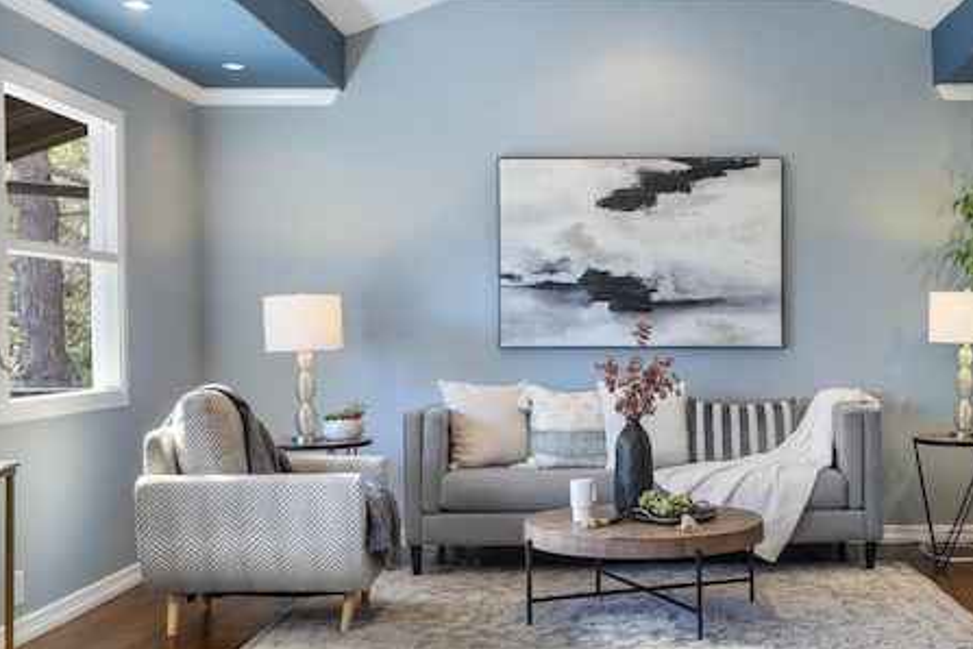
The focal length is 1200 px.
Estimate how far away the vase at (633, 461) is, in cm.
477.3
